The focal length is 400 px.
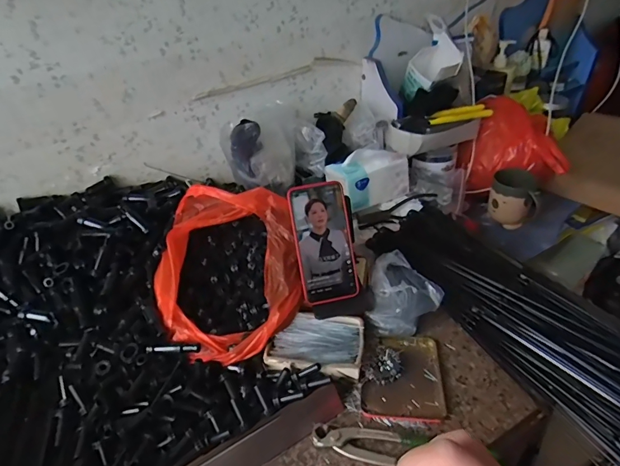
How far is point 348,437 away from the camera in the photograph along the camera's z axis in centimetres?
45.3

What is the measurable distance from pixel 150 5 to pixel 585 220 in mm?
1046

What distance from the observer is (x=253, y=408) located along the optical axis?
19.17 inches

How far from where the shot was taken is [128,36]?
0.65m

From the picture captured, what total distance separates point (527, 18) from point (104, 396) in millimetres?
1253

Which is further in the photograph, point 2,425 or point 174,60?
point 174,60

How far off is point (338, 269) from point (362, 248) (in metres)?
0.18

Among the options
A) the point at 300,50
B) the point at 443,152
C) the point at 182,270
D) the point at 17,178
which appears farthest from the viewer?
the point at 443,152

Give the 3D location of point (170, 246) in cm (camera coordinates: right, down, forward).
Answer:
(-20.3, 2.0, 58.3)

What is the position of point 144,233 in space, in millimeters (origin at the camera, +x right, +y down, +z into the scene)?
(-269, 0, 651)

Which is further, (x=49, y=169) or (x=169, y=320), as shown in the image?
(x=49, y=169)

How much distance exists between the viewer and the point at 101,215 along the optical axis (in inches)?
26.20

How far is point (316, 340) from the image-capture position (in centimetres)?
55.5

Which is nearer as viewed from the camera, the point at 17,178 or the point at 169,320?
the point at 169,320

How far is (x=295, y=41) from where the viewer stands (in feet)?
2.57

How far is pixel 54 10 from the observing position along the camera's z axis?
0.59 m

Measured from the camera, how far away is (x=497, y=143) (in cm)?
85.1

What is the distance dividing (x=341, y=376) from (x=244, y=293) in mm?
183

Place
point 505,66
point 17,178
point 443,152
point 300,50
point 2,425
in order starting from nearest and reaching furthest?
point 2,425
point 17,178
point 300,50
point 443,152
point 505,66

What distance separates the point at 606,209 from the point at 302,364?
2.524 ft

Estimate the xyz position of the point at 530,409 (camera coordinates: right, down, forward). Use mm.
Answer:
(263, 210, 478)

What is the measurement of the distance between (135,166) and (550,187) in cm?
88.2

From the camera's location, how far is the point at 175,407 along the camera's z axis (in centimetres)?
48.3
